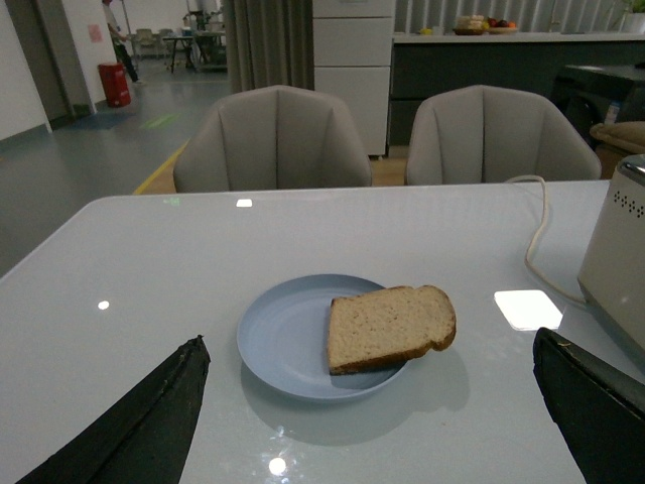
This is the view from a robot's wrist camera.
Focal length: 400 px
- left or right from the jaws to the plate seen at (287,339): left
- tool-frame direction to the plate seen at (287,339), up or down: down
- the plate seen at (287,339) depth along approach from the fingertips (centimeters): 27.0
